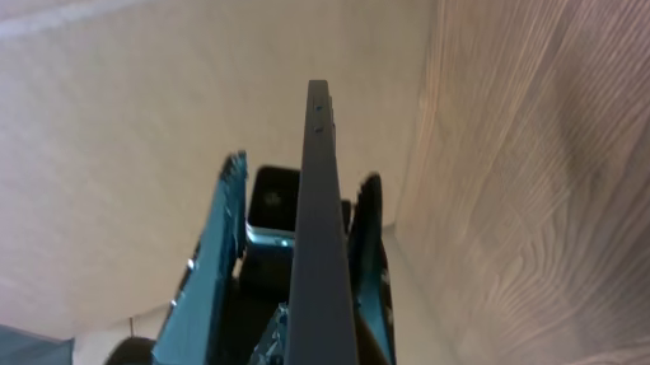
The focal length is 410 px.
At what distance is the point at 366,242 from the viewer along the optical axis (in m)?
0.142

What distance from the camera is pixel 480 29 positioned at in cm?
40.1

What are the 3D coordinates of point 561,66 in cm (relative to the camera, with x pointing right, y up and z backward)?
(18.7, 9.1, -31.9)

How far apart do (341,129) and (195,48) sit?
241mm

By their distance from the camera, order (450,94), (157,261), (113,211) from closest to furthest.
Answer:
(450,94) < (113,211) < (157,261)

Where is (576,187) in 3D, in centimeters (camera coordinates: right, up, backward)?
(21.8, -0.4, -35.2)

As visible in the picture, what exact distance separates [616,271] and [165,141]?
18.94 inches

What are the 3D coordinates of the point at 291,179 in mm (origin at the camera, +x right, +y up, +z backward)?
(-19, 2, -243)

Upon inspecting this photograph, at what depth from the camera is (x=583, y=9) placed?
0.283 metres

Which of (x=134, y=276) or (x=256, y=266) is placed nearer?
(x=256, y=266)

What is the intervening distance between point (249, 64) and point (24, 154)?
10.34 inches

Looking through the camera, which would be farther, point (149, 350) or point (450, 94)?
point (450, 94)

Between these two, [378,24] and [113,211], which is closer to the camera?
[378,24]

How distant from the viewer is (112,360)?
9.24 inches

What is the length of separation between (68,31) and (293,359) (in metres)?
0.398

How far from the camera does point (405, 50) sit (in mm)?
507

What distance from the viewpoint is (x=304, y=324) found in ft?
0.218

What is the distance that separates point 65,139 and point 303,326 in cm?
47.9

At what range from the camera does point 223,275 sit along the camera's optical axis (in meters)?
0.149

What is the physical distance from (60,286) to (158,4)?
0.550 metres

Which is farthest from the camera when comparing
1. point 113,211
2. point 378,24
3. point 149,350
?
point 113,211

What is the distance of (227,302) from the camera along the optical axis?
0.173 metres

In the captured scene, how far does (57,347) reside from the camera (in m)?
0.952
